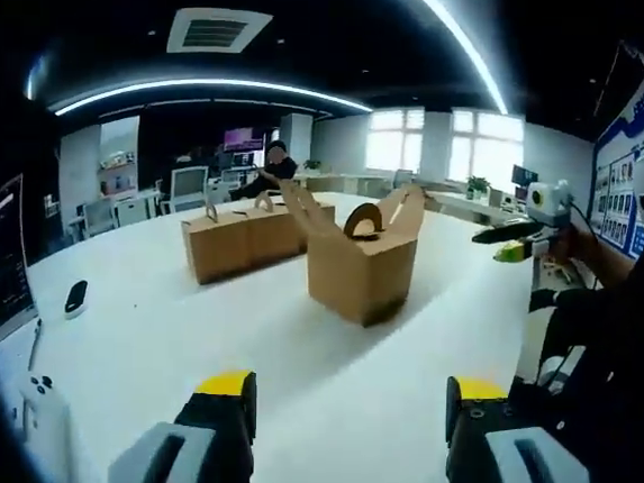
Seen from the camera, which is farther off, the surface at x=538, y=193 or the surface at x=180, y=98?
The surface at x=180, y=98.
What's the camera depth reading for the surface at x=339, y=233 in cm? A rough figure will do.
22 cm.
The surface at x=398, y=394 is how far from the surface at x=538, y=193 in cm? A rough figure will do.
36 cm.
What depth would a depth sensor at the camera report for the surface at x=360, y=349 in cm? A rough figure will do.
21 cm.
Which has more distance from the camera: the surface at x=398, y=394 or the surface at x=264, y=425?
The surface at x=398, y=394.
